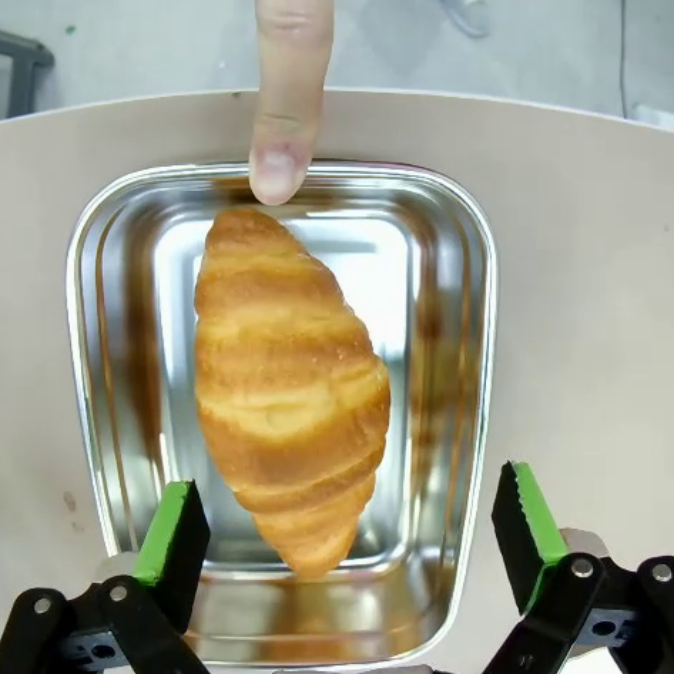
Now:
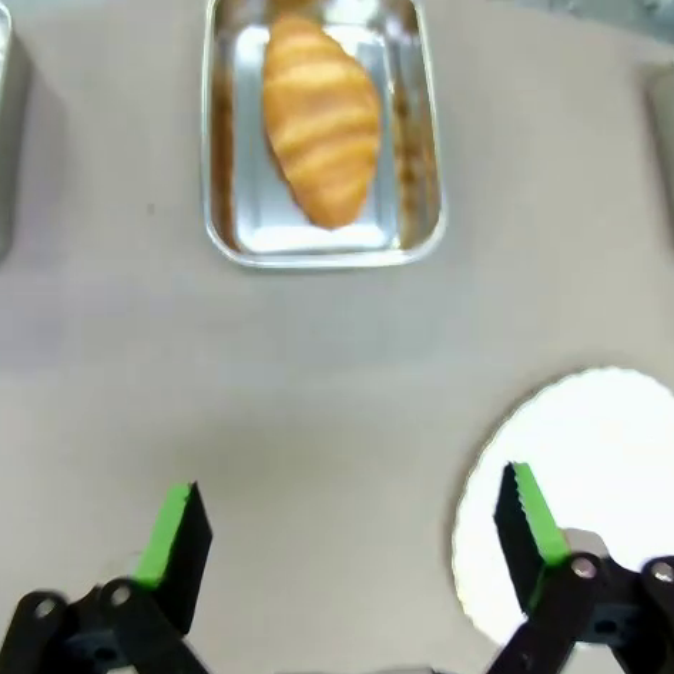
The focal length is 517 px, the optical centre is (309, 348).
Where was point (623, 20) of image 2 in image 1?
out of view
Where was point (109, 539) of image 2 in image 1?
out of view
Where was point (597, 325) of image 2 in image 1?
hidden
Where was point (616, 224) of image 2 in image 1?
out of view
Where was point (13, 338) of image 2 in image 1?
out of view
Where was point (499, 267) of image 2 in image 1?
hidden
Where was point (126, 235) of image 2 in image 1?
[49, 523]
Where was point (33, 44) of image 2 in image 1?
out of view
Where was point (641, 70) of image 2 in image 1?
out of view
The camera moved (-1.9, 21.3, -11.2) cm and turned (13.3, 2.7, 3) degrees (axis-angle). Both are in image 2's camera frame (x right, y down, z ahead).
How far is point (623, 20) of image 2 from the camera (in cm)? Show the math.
Match in image 1: out of view, so can't triangulate
Depth ~ 32.6 cm
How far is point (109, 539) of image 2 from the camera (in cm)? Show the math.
Match in image 1: out of view, so can't triangulate
Depth ~ 30.6 cm
